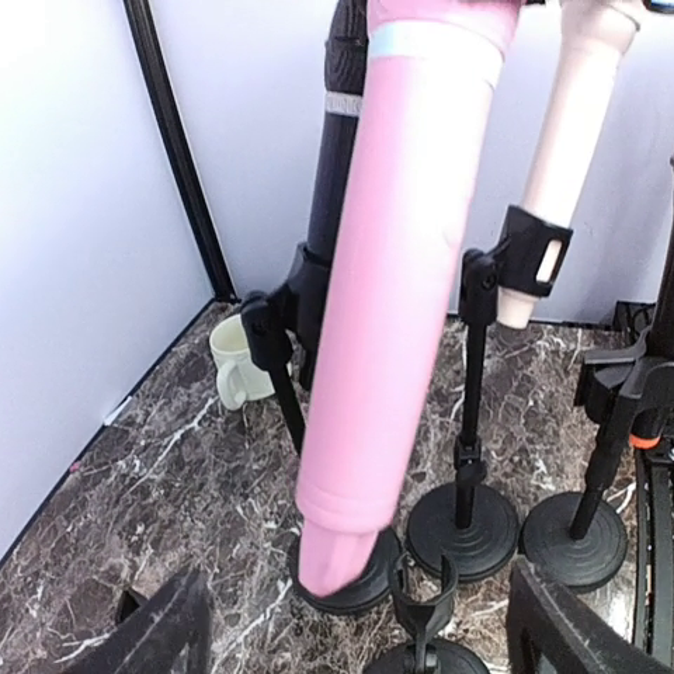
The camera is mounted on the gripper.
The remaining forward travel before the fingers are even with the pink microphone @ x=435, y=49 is 5.6 centimetres.
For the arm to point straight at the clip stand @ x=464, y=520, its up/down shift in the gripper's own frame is 23.6 centimetres down.
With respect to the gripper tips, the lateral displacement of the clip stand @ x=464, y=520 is 10.4 centimetres to the right.
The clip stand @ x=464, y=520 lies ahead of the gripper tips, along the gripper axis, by 25.1 centimetres.
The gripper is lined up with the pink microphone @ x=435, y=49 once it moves 1.8 centimetres to the right and 10.9 centimetres up.
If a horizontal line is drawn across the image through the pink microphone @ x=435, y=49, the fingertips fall below it.
